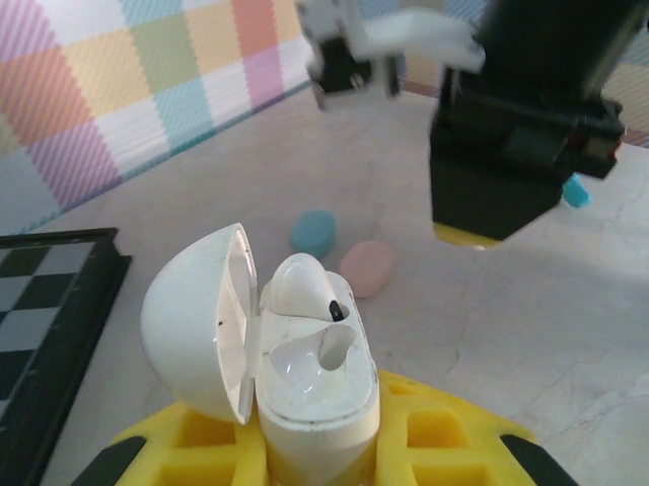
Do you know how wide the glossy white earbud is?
0.5 in
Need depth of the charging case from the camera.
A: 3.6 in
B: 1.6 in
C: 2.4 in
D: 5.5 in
C
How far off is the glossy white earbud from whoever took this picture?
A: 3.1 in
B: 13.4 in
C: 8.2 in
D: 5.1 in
A
